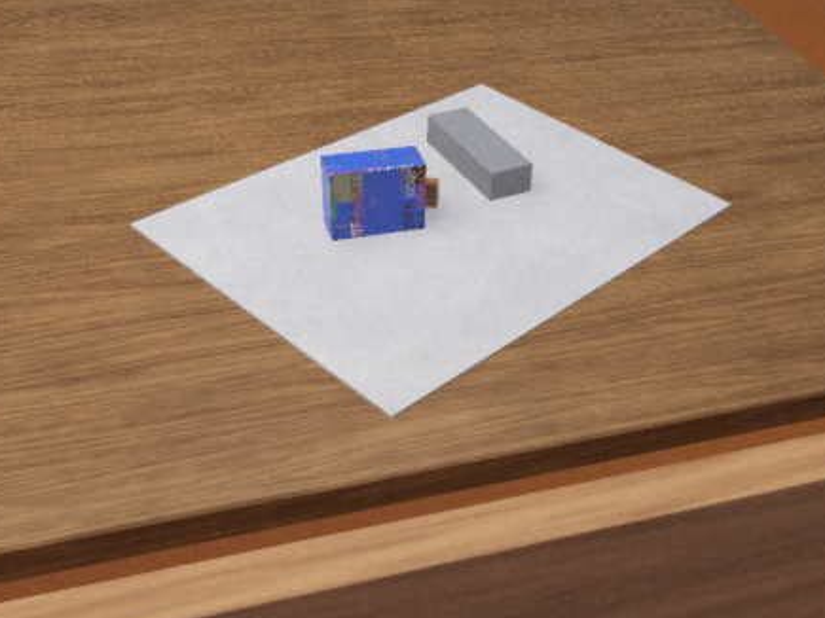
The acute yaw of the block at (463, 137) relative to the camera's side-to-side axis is 63 degrees.
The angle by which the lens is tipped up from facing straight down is 53 degrees.
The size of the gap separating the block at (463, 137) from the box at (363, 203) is 62 millimeters.
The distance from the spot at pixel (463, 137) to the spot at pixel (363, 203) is 141 millimeters.
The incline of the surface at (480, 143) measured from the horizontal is 0 degrees.
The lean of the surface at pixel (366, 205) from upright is 0 degrees.
